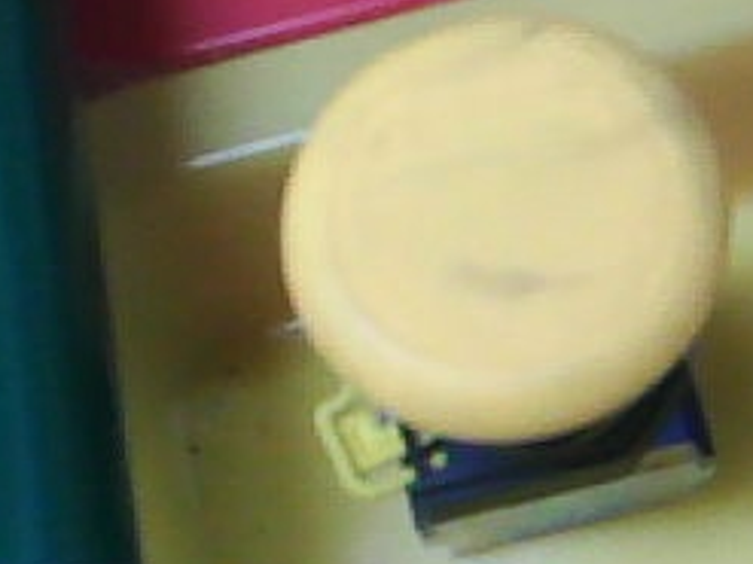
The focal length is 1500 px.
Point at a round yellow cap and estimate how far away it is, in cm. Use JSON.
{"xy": [504, 202], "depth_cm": 12.6}
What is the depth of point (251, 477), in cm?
20.2
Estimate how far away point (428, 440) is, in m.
0.162
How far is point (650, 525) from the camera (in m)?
0.196
